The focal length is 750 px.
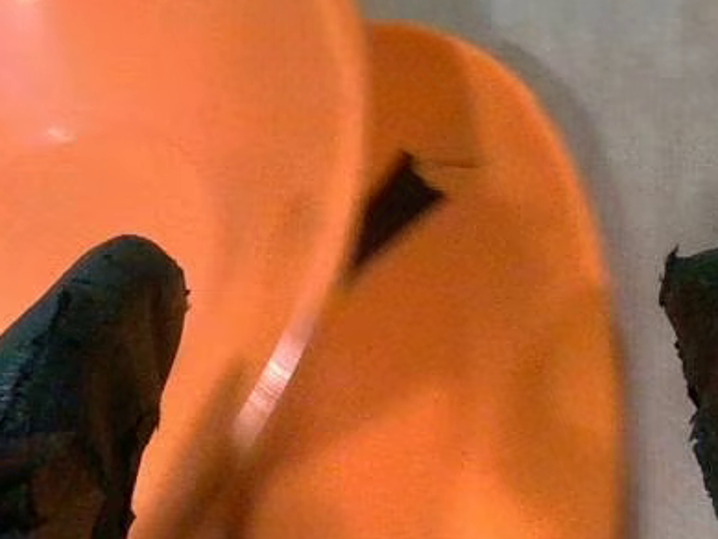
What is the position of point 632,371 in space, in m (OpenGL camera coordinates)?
(0.047, -0.017, -0.128)

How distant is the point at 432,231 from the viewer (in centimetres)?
15.0

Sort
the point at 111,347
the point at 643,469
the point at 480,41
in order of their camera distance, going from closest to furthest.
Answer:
the point at 111,347
the point at 643,469
the point at 480,41

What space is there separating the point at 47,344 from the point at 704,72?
0.14m

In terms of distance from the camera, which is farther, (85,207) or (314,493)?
(85,207)

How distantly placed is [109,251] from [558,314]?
80 millimetres

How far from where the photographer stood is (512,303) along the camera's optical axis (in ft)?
0.45

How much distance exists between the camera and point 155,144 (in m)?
0.19

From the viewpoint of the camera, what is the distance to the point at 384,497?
132mm

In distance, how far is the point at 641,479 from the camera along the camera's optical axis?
0.398 ft

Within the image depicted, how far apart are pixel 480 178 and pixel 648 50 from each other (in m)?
0.05

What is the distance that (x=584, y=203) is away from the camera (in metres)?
0.14

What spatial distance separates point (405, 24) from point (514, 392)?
0.10 meters

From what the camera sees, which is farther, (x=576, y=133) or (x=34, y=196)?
(x=34, y=196)

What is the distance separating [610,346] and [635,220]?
0.089 feet

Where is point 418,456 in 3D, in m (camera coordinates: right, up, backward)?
(0.010, -0.032, -0.132)

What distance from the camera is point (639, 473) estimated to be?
122mm

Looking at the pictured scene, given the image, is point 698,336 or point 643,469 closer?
point 698,336

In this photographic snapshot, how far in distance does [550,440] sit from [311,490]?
0.04 metres

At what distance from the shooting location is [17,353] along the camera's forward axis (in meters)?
0.07

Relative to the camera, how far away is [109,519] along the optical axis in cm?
7.8

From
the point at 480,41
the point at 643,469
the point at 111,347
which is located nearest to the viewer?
the point at 111,347

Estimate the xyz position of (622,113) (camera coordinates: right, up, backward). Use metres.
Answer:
(0.055, 0.032, -0.151)
